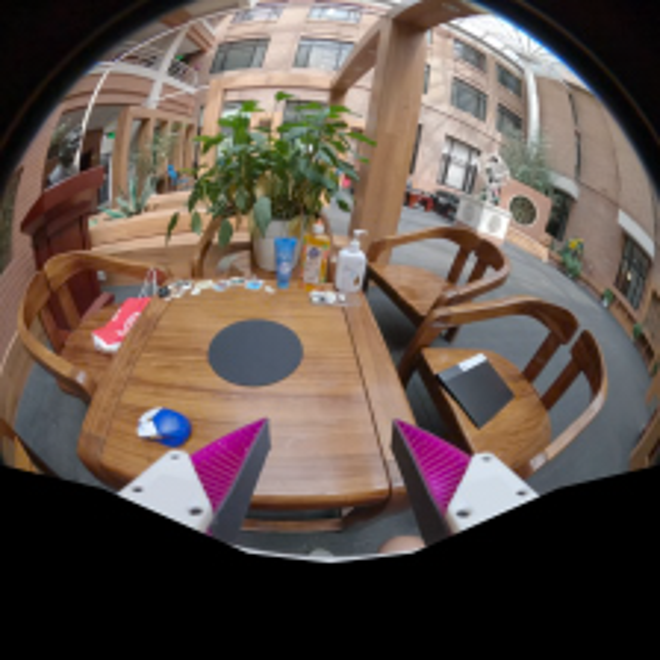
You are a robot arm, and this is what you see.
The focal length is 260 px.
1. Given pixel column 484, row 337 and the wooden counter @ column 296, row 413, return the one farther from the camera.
pixel column 484, row 337
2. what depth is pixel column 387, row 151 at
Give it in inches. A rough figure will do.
55
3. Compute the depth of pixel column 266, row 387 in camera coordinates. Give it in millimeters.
482
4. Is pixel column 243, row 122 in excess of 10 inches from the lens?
Yes.
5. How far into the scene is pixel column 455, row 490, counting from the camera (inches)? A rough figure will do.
3
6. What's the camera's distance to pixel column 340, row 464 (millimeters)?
376
